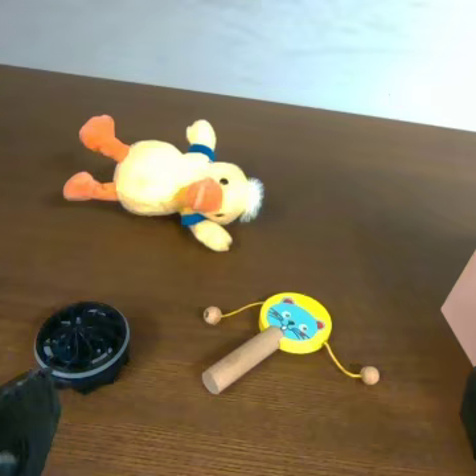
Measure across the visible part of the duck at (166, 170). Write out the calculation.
Physical span ≈ 15.4 cm
Edges: (81, 141), (261, 203)
Span in the image = √((261 − 81)² + (203 − 141)²) = 190 px
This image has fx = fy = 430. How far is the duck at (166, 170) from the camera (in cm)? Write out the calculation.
Depth = focal length × physical span / span in the image = 430 × 15.4 / 190 = 34.9 cm
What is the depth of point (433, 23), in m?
0.52
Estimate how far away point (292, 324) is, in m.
0.29
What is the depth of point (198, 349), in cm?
27.4
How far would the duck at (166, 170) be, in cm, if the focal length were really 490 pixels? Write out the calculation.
Depth = focal length × physical span / span in the image = 490 × 15.4 / 190 = 39.7 cm
